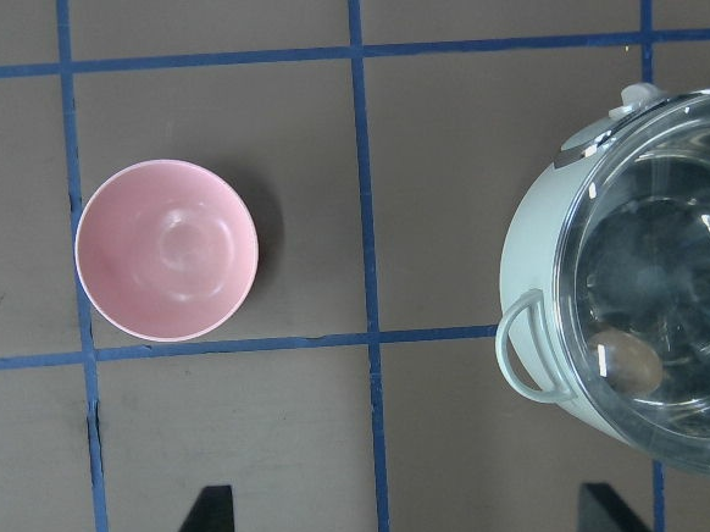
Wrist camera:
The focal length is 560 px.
- the tan egg depth estimate: 41 cm
- the tan egg offset left or right: 19 cm to the right
